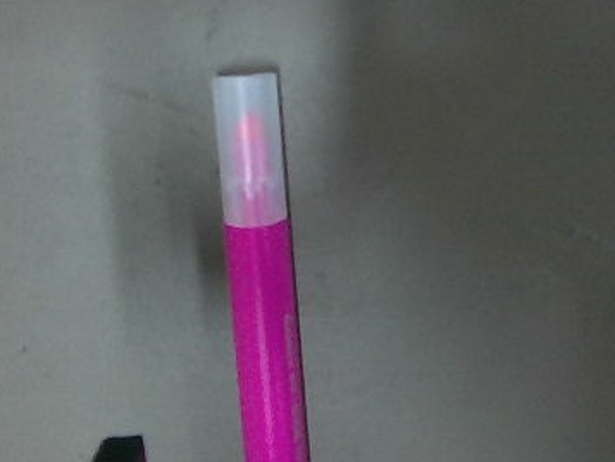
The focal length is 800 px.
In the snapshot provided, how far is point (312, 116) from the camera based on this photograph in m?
0.194

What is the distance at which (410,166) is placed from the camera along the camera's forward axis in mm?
196

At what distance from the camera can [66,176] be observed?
200 millimetres

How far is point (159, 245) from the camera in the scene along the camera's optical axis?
0.204 meters

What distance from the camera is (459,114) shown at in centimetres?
19.3

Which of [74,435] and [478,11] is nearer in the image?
[478,11]

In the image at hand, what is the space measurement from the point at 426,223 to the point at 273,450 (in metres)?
0.069

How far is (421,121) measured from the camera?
19.3 centimetres

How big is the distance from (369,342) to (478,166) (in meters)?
0.053

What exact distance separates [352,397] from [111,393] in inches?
2.48

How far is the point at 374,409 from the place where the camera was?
0.697ft

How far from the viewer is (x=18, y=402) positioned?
21.6 cm

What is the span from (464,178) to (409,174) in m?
0.014

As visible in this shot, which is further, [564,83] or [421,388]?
[421,388]

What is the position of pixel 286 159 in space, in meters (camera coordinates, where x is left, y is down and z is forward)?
(0.005, -0.018, 0.198)

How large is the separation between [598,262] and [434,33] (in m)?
0.071

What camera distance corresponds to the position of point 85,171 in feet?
0.655

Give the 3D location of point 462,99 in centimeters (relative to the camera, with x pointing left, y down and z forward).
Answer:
(-3.8, -3.2, 19.2)

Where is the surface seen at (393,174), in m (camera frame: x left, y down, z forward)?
(-0.021, -0.014, 0.197)

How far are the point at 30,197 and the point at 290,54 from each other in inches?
2.93

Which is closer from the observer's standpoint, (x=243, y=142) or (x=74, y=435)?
(x=243, y=142)
